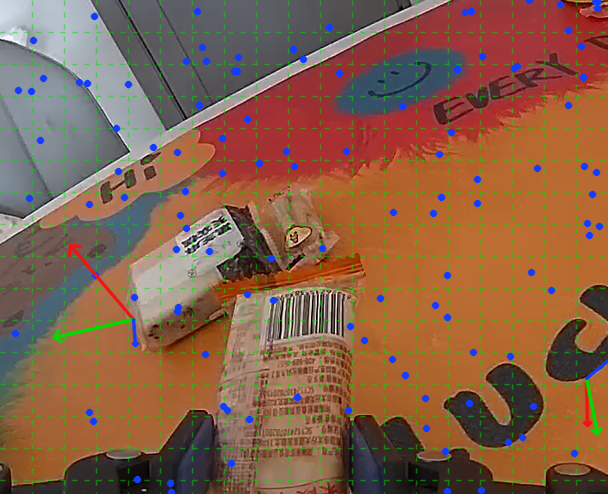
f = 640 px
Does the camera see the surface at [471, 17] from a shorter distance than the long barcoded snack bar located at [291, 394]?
no
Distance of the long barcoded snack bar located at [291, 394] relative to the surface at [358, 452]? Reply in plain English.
distance from the surface at [358, 452] to the long barcoded snack bar located at [291, 394] is roughly 2.8 cm
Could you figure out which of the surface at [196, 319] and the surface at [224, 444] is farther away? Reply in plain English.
Measured from the camera, the farther of the surface at [196, 319] and the surface at [224, 444] is the surface at [196, 319].
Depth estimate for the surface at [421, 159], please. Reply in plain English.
The depth of the surface at [421, 159] is 33.9 cm.
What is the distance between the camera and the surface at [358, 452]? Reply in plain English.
The camera sees the surface at [358, 452] at a depth of 11.8 cm.
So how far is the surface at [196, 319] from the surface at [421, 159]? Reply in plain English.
The real-world distance between the surface at [196, 319] and the surface at [421, 159] is approximately 14.7 cm.
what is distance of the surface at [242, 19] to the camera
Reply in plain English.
The surface at [242, 19] has a depth from the camera of 184.7 cm.
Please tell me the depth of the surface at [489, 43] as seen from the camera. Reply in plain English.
Measured from the camera, the surface at [489, 43] is 42.0 cm away.
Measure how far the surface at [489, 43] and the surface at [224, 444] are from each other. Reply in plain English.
The real-world distance between the surface at [489, 43] and the surface at [224, 444] is approximately 37.0 cm.
